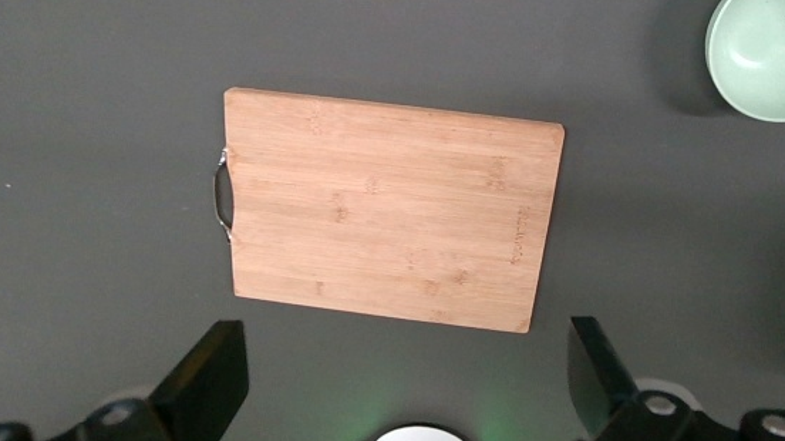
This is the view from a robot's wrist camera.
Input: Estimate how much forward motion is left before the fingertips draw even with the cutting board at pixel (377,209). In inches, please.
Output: 15.8 inches
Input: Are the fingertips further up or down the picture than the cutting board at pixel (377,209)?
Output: Down
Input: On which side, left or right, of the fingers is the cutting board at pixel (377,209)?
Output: Left
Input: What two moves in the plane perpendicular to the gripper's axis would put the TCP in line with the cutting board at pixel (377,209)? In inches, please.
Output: Left: 2.3 inches, down: 1.5 inches
